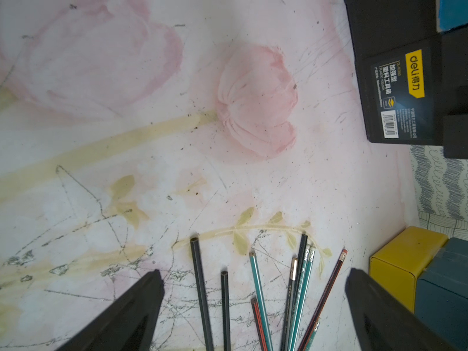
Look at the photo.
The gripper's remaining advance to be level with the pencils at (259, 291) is 8.1 cm.
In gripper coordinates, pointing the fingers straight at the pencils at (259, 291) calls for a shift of 0.5 cm right and 13.0 cm down.
